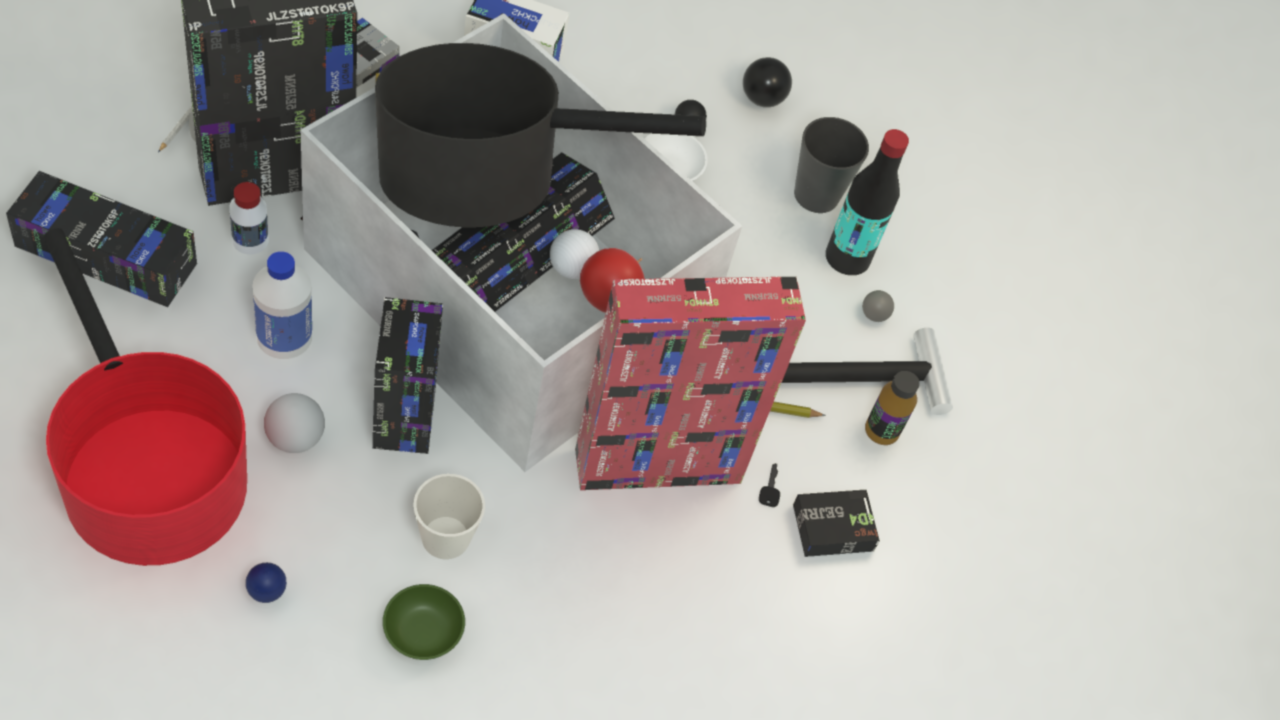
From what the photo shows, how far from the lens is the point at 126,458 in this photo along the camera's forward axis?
188.2 cm

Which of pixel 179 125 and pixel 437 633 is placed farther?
pixel 179 125

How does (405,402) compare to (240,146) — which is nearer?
(405,402)

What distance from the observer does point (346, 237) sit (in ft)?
6.433

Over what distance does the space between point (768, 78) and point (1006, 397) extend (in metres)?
0.525

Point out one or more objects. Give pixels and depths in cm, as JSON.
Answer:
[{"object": "box", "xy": [836, 523], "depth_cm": 194.1}, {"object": "ball", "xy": [294, 423], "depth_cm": 187.0}]

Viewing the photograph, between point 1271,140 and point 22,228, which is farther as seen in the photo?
point 1271,140

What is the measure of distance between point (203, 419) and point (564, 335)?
1.417 feet

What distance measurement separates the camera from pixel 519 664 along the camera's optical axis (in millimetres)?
1821

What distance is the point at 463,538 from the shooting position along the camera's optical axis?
182.5cm

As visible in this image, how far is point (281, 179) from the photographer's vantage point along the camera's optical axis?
209.1cm

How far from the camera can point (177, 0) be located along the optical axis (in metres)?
2.264

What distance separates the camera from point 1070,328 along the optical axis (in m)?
2.180

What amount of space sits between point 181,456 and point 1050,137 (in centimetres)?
123.8

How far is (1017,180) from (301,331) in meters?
0.982

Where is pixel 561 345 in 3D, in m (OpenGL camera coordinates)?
(-0.094, 0.017, -2.049)

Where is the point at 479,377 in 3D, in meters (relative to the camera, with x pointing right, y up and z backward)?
(-0.178, -0.019, -1.900)

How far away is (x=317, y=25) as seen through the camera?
1.892 m
